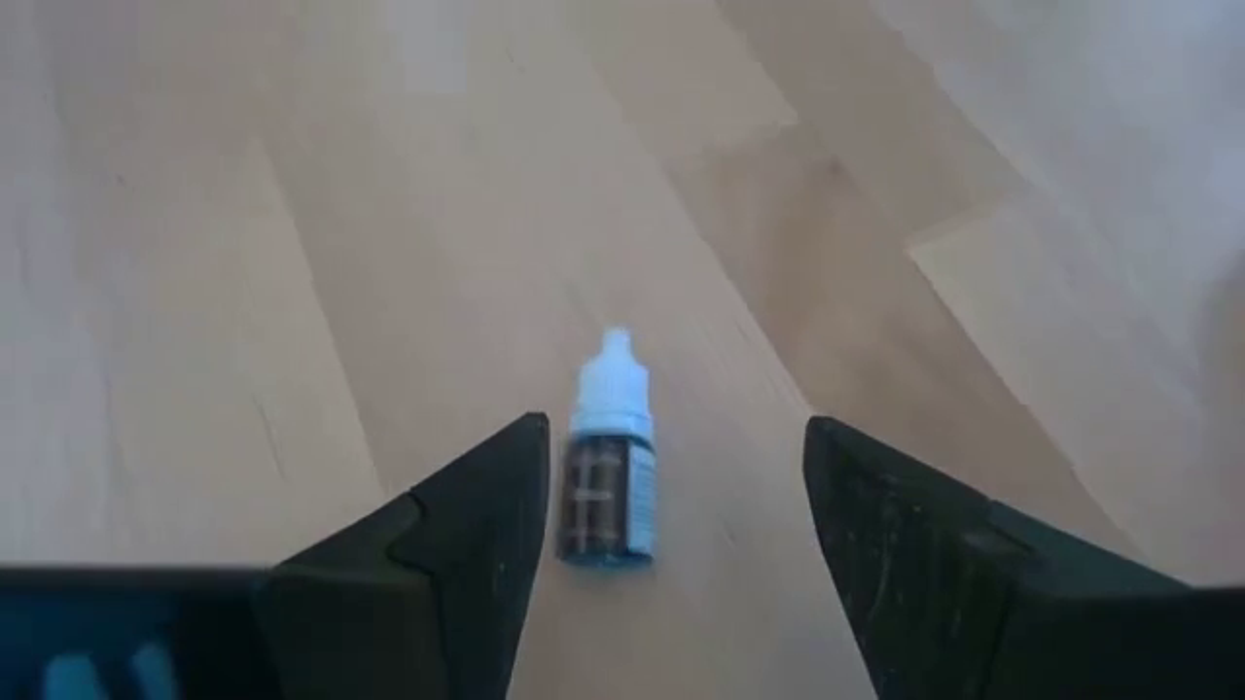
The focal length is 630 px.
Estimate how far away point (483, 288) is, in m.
0.154
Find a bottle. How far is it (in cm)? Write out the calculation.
Location: (607, 524)
Edge pixels: (567, 448), (652, 448)
Span in pixels = 652 - 567 = 85 px
Real span ~ 1.7 cm
Distance from the camera = focal length * real span / span in pixels = 630 * 1.7 / 85 = 12.6 cm
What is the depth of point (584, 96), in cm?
18.3
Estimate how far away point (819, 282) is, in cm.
16.2
